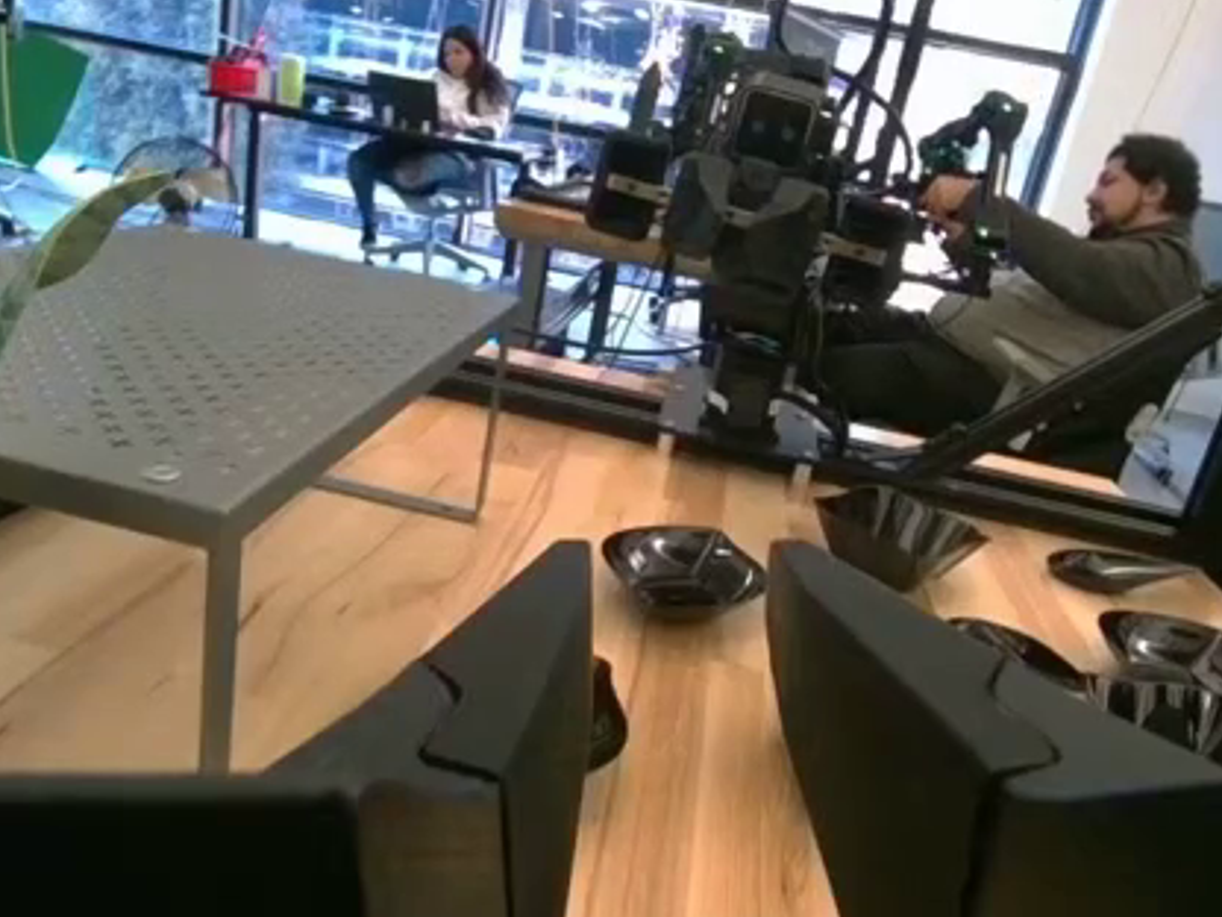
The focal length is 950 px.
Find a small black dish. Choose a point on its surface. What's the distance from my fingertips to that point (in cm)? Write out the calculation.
Where the fingertips would meet: at (687, 589), depth ≈ 11.0 cm
Small black dish: at (897, 536), depth ≈ 62.6 cm
Forward = object depth - fingertip depth = 62.6 - 11.0 = 51.6 cm
Right of the fingertips ≈ 18.6 cm
Down from the fingertips ≈ 5.5 cm
Straight-line distance = sqrt(forward^2 + right^2 + down^2) = sqrt(51.6^2 + 18.6^2 + 5.5^2) = 55.1 cm
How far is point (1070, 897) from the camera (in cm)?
5.1
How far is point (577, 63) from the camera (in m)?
4.24
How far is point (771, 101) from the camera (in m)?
0.57
